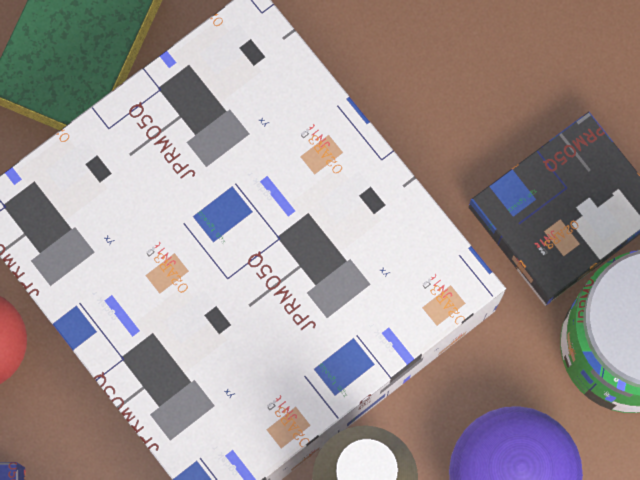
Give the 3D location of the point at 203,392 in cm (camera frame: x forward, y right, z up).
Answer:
(115.6, -6.3, -8.3)

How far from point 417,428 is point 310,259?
13.2 centimetres

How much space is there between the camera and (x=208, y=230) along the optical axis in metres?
1.17

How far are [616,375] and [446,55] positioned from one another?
0.24 m

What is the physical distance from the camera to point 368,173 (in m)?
1.18

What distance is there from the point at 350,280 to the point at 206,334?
0.276 ft

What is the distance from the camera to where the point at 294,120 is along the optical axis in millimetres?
1185

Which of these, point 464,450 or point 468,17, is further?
point 468,17

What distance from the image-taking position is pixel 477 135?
1266 millimetres

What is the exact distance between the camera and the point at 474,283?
1167mm

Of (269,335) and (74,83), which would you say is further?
(74,83)

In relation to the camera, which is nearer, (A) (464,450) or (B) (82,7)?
(A) (464,450)

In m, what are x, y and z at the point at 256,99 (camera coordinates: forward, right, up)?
(1.187, -0.035, 0.078)

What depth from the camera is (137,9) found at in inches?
49.15

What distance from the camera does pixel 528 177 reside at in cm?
123.4

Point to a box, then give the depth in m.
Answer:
(563,208), 1.231 m

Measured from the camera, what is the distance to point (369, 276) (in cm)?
116.8

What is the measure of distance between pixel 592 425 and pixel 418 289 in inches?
5.79
